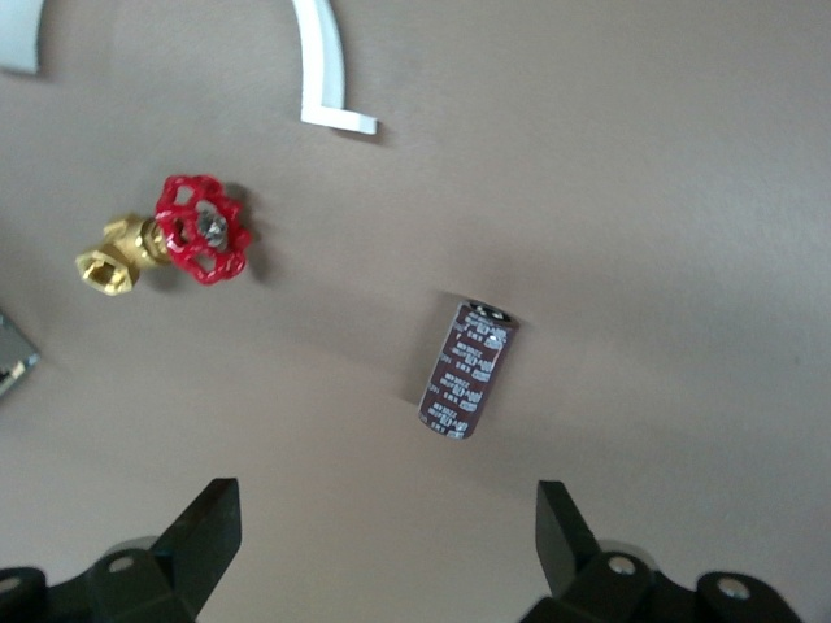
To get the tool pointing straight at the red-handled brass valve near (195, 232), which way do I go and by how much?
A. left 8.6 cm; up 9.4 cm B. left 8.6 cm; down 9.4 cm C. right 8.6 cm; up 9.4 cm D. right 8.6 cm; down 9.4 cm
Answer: A
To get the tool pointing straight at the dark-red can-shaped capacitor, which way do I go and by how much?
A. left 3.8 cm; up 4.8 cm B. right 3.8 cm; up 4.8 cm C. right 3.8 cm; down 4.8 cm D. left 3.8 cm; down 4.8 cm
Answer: B
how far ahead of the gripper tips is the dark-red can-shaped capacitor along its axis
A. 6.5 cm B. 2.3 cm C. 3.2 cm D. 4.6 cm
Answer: A
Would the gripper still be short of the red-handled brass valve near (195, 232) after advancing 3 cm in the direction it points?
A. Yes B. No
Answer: A
